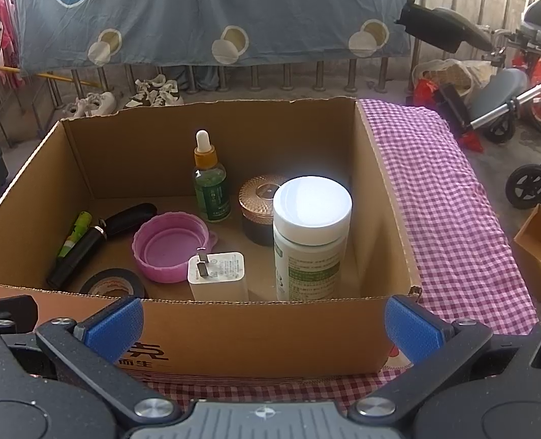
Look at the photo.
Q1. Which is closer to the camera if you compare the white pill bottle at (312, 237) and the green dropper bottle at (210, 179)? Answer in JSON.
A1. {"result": "white pill bottle"}

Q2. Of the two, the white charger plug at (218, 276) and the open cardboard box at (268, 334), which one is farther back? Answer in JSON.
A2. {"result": "white charger plug"}

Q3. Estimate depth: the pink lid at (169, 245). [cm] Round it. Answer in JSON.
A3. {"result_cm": 34}

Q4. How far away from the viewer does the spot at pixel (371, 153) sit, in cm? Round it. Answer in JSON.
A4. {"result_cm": 28}

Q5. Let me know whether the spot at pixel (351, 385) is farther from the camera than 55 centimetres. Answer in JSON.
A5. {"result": false}

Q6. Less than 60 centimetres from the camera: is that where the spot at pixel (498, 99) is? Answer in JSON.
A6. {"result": false}

